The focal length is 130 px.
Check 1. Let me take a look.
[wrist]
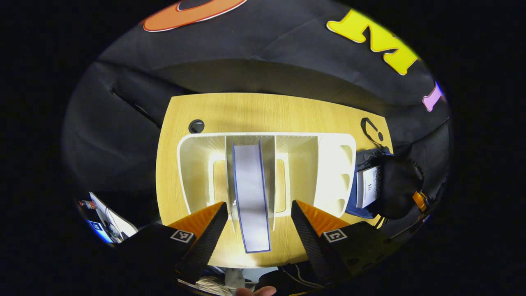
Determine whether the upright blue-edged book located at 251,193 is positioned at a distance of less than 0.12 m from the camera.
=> No
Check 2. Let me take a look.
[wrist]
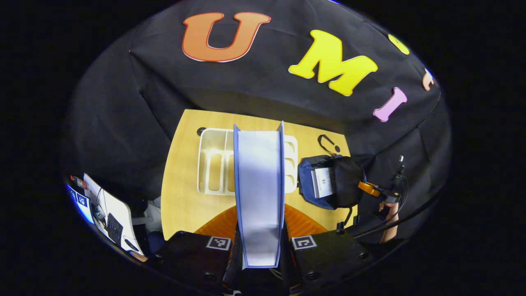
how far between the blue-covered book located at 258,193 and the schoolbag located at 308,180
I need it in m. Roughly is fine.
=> 0.53 m
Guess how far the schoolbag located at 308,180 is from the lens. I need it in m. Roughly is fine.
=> 0.58 m
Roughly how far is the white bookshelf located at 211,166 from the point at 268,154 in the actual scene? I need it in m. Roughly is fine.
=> 0.49 m
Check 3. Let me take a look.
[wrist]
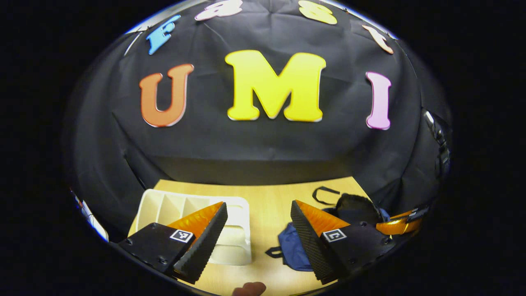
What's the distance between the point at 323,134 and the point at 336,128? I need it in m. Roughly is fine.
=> 0.07 m
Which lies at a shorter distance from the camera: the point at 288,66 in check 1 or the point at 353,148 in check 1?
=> The point at 353,148 in check 1
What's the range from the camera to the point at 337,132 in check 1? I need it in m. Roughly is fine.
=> 0.44 m
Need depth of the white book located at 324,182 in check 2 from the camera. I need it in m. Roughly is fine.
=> 0.57 m
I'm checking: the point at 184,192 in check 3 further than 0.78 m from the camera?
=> No
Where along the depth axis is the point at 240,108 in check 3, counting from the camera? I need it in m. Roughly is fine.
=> 0.42 m
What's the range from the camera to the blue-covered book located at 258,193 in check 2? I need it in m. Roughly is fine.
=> 0.11 m
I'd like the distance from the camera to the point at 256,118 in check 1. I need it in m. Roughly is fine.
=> 0.43 m
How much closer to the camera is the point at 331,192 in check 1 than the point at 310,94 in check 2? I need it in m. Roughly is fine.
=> 0.27 m
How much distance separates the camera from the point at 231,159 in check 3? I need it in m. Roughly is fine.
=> 0.53 m
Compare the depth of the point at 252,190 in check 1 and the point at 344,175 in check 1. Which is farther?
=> The point at 344,175 in check 1
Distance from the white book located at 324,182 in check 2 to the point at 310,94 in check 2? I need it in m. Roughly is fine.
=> 0.48 m
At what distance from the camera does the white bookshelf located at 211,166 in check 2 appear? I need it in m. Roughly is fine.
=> 0.54 m
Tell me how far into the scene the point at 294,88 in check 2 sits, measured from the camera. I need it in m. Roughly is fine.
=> 0.48 m
